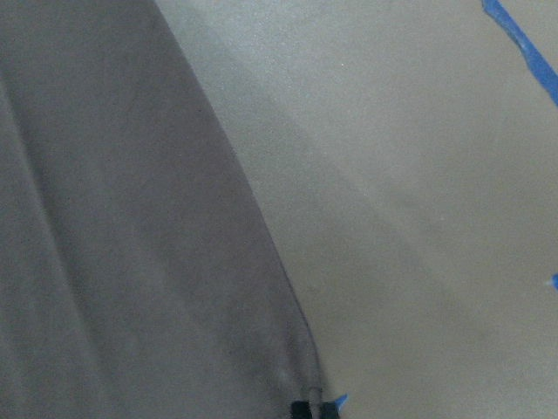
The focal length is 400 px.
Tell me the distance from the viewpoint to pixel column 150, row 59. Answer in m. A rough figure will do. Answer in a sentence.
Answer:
From the viewpoint of this photo, pixel column 150, row 59 is 0.25m away.
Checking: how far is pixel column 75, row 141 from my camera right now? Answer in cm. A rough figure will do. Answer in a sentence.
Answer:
In this image, the depth of pixel column 75, row 141 is roughly 25cm.
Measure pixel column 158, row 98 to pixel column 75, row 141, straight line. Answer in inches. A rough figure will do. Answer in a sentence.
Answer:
The 3D distance between pixel column 158, row 98 and pixel column 75, row 141 comes to 2in.
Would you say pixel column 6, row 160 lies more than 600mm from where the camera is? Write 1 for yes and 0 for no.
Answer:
0
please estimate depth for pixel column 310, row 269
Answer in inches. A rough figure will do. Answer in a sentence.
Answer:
Looking through the camera, pixel column 310, row 269 is about 9in away.
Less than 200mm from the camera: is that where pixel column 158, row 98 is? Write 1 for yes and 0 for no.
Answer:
0
